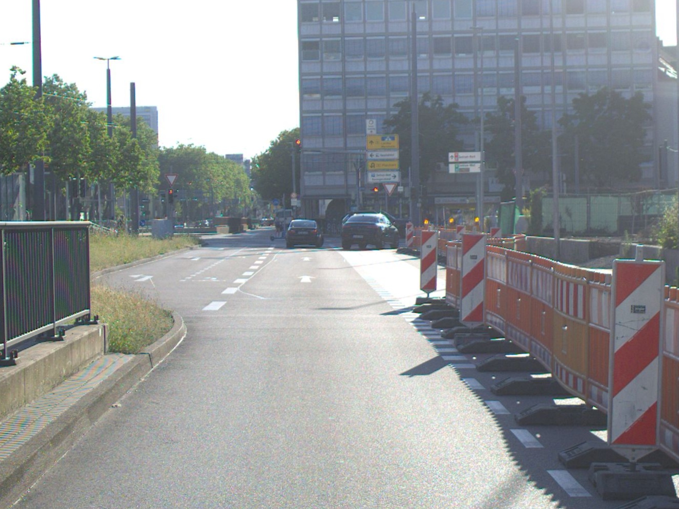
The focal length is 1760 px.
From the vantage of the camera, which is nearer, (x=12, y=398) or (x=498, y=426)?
(x=12, y=398)

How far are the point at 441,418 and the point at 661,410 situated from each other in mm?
3880

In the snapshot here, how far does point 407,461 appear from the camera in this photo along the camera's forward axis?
11145 mm

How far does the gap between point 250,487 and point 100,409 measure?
9.63 feet

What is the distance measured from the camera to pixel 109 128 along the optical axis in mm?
71982

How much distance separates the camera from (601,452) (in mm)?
10848

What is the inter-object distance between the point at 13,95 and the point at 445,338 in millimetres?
32943

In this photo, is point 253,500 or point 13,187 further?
point 13,187

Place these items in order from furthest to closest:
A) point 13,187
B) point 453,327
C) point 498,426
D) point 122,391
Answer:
point 13,187 > point 453,327 > point 122,391 > point 498,426

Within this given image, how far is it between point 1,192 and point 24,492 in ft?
148

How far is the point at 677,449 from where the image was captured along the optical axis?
32.2 feet

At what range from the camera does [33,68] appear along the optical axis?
170 feet

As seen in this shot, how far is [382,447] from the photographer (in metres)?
11.8

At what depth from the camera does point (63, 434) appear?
36.7ft

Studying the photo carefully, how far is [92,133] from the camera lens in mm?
61792

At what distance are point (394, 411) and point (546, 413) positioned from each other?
1403 millimetres

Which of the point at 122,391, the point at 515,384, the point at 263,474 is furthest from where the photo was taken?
the point at 515,384

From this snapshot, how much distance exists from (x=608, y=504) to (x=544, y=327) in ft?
26.1

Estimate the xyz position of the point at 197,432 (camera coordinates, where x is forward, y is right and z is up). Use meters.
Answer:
(12.54, -1.01, -1.26)

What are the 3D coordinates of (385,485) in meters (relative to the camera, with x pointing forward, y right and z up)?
(10.12, 0.26, -1.32)

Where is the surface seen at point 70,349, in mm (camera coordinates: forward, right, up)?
(14198, -2167, -761)

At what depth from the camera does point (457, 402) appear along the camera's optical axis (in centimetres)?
1460

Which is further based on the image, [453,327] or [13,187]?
[13,187]
